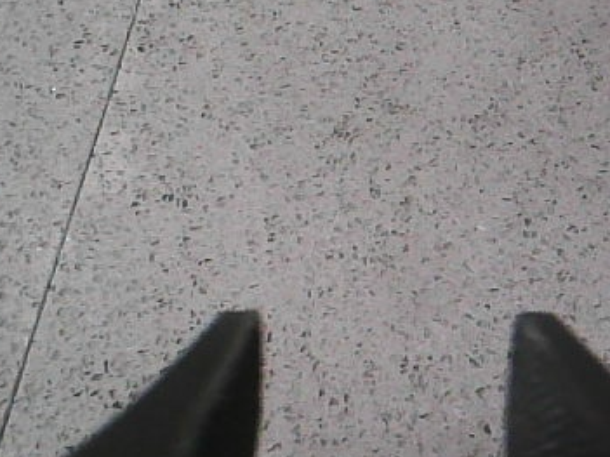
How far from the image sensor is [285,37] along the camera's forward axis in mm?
332

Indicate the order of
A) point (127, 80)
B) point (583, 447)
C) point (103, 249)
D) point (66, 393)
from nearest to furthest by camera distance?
point (583, 447), point (66, 393), point (103, 249), point (127, 80)

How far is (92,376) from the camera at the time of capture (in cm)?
26.8

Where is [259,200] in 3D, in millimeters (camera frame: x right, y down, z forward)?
(-15, -9, 296)

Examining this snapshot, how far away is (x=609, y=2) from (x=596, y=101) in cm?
5.3

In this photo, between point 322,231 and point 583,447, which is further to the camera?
point 322,231

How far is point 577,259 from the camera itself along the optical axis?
0.283 meters

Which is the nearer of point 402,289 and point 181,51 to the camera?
point 402,289

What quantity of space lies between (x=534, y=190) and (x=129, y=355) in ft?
0.472

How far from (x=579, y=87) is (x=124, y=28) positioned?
17.5 cm

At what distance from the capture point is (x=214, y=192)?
0.299 metres

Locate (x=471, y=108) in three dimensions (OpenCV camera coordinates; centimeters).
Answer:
(6.2, -4.4, 31.4)

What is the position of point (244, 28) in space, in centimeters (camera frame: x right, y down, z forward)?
(-2.4, -7.7, 33.4)

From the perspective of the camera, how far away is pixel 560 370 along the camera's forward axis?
9.8 cm

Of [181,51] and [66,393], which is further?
[181,51]

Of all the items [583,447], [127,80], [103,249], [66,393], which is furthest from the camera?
[127,80]

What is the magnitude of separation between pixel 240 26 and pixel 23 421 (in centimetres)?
16.0

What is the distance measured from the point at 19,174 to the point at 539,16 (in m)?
0.203

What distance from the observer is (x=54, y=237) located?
291mm

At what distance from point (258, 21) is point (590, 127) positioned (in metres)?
0.134

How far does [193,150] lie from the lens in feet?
1.007

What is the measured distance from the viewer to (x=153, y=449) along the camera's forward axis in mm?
85

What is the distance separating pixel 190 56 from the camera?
327mm
